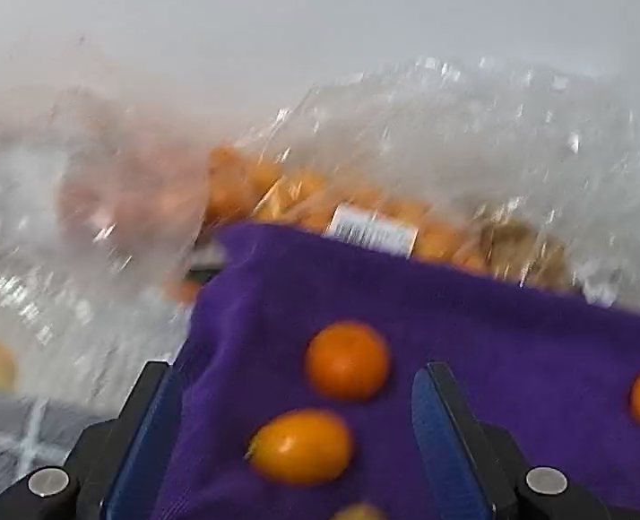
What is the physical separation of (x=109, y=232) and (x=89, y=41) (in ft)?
0.674

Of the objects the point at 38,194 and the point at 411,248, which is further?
the point at 411,248

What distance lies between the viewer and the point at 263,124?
426 mm

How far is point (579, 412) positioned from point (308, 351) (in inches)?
6.73

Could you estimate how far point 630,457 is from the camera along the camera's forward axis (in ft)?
0.899

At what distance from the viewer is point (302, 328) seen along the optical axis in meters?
0.292

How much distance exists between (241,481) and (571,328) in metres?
0.244

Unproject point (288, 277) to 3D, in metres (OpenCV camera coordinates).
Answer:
(-0.018, 0.010, 0.304)

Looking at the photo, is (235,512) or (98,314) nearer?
(235,512)

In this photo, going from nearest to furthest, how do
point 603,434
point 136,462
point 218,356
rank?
point 136,462 < point 218,356 < point 603,434

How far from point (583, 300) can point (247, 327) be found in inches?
8.89

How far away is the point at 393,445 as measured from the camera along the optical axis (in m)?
0.259

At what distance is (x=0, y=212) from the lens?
260 mm

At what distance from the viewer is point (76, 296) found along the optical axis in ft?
0.862

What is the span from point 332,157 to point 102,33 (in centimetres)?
21.0

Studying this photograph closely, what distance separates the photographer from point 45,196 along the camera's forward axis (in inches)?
10.83

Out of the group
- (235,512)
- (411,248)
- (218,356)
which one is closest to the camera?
(235,512)

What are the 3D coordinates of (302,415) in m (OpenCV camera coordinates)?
(-0.007, 0.066, 0.229)

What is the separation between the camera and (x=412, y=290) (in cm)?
33.4

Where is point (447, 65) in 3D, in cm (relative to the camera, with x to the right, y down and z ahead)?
(8.7, -12.9, 34.8)

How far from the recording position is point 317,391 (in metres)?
0.269

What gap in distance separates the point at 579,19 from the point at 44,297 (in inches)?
17.09

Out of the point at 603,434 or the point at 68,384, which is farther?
the point at 603,434
